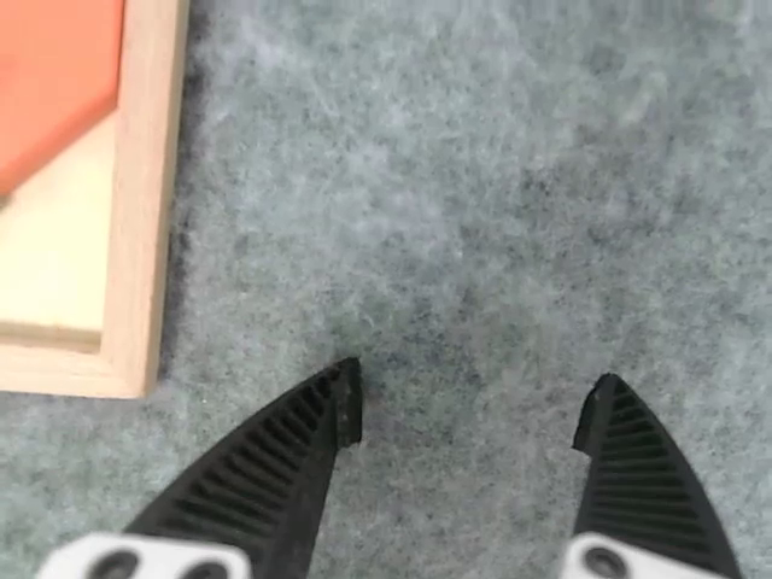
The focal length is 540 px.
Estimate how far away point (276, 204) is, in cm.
11.7
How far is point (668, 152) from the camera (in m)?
0.127
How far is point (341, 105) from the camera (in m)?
0.115
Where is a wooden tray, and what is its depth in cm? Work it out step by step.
Location: (85, 232)
Edge pixels: (19, 188), (168, 201)
Size in pixels = √((168 - 19)² + (201 - 188)²) = 150 px
Actual size ≈ 3.0 cm
Distance = focal length · actual size / size in pixels = 540 · 3.0 / 150 = 10.8 cm
